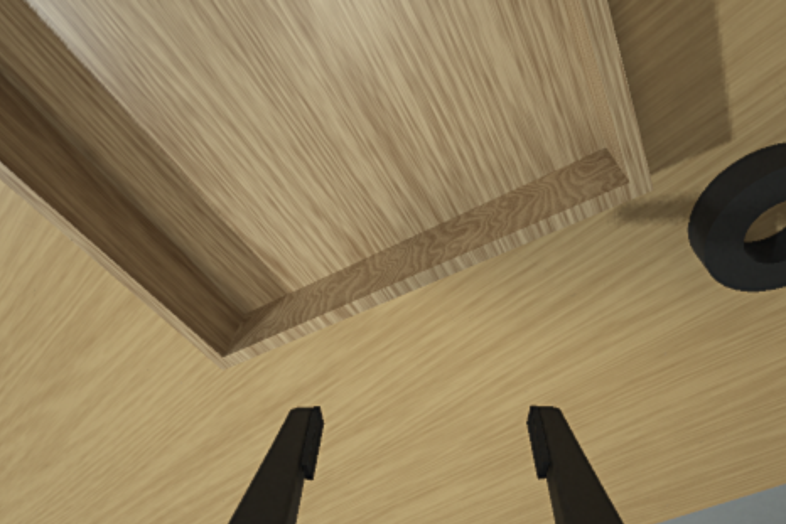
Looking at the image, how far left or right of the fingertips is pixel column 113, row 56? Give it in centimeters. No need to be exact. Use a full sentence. The TCP must translate sideways to align with pixel column 113, row 56, by 12 centimeters left.
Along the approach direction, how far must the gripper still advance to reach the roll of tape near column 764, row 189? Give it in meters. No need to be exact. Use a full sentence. The approach depth from the fingertips to the roll of tape near column 764, row 189 is about 0.09 meters.
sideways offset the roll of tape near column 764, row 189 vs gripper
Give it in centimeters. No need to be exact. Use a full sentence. Compared with the fingertips, the roll of tape near column 764, row 189 sits off to the side by 14 centimeters right.
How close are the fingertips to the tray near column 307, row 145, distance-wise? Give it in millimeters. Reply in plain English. Straight-line range from the fingertips to the tray near column 307, row 145: 127 millimeters.
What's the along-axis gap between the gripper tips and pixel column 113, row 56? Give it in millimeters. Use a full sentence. The along-axis distance from the fingertips to pixel column 113, row 56 works out to 111 millimeters.
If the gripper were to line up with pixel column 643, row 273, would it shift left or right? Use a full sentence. The side of the gripper that pixel column 643, row 273 is on is the right.
